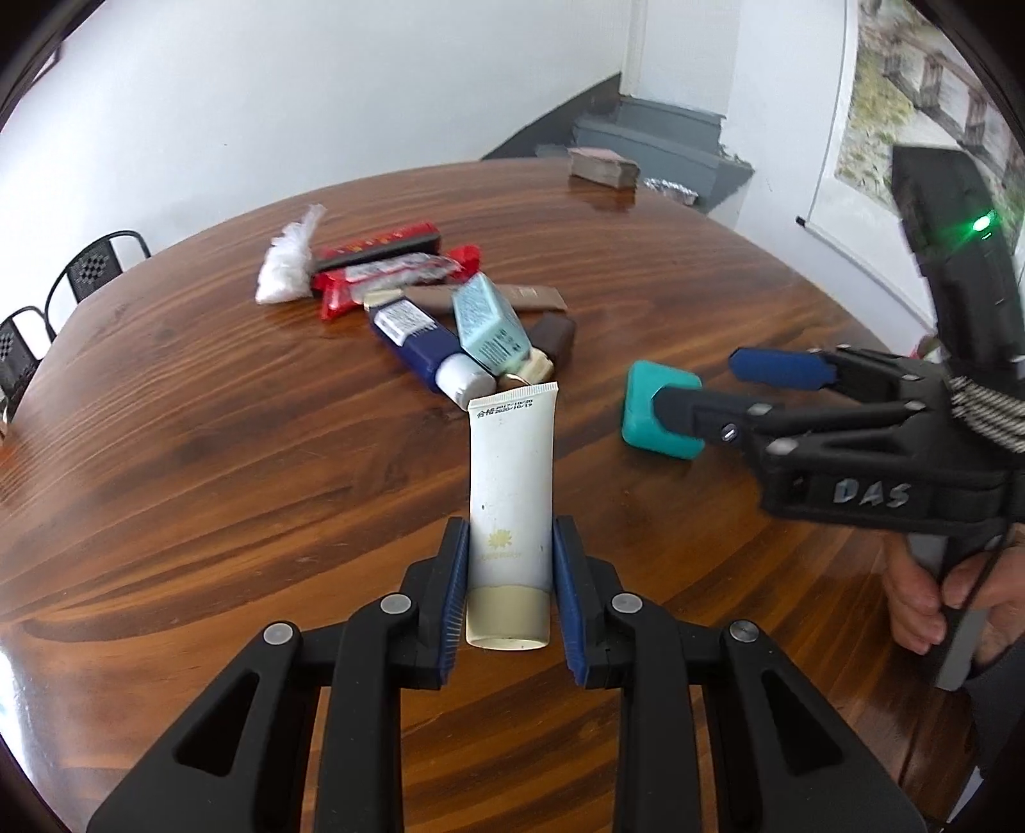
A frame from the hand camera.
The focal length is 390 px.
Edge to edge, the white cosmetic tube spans 24 millimetres.
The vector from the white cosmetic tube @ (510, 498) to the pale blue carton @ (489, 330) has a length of 90 millimetres.
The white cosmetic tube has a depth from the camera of 109 millimetres.
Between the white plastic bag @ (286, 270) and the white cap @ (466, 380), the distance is 177 millimetres.
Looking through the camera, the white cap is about 174 millimetres away.
